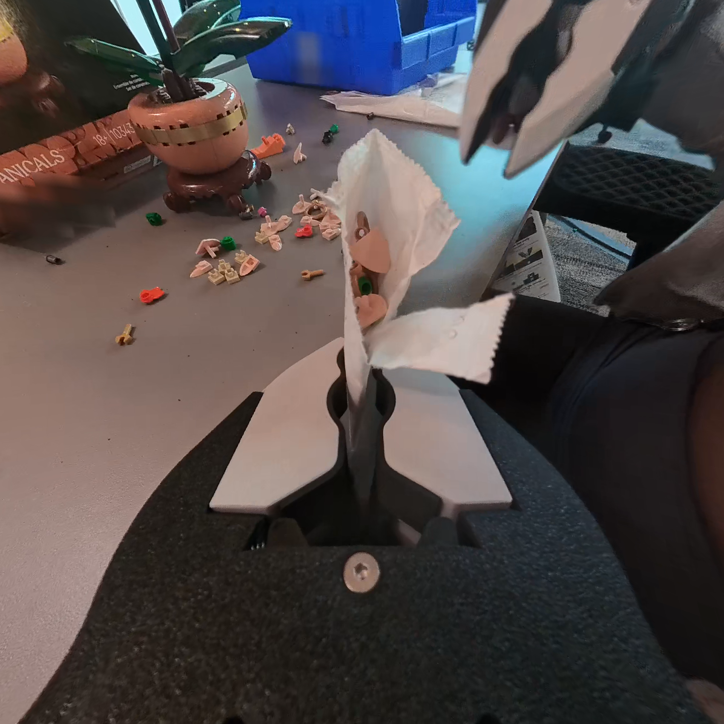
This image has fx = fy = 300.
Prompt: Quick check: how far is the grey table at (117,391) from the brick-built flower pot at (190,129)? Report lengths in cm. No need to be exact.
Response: 18 centimetres

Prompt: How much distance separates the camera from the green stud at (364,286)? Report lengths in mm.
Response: 131 millimetres

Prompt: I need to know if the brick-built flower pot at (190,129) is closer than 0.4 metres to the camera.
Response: Yes

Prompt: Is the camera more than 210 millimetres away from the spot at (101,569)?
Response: No

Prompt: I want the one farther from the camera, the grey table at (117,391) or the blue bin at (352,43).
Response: The blue bin

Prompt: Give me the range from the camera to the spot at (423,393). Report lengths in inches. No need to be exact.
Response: 4 inches

